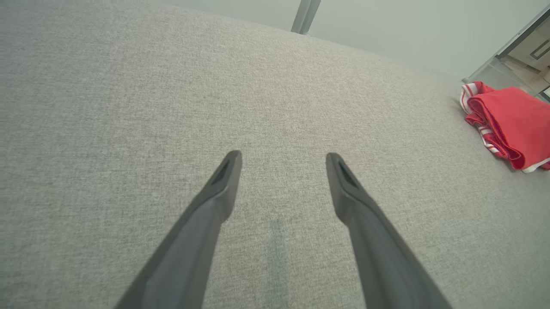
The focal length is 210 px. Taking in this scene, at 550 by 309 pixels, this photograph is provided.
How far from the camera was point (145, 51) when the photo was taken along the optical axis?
0.204 meters

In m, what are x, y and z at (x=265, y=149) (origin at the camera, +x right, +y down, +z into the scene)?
(-0.007, 0.002, 0.179)

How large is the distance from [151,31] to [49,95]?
122 mm

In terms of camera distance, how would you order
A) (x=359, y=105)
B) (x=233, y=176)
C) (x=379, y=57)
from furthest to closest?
1. (x=379, y=57)
2. (x=359, y=105)
3. (x=233, y=176)

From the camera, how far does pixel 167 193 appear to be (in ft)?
0.450

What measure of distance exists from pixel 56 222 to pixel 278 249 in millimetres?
132

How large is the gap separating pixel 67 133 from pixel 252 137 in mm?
132

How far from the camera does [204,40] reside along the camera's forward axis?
0.806 ft

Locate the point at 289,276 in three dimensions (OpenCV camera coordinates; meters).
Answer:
(0.010, 0.084, 0.135)

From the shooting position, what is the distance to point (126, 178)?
0.440 ft

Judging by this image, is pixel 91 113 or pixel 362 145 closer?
pixel 91 113

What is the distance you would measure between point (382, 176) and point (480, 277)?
0.440 feet

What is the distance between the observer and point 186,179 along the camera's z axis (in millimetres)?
146

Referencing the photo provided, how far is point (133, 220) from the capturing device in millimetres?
123

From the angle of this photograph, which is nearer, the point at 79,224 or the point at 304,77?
the point at 79,224

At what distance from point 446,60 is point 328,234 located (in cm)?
105.0

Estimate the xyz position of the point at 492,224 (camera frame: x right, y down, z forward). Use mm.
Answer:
(249, 87, 223)

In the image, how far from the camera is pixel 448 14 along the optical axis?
2.208ft

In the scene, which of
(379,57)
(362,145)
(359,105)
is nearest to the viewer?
(362,145)

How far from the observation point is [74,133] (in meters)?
0.139

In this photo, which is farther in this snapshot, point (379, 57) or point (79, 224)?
point (379, 57)

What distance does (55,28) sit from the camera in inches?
7.42

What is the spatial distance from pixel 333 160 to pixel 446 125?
0.316m
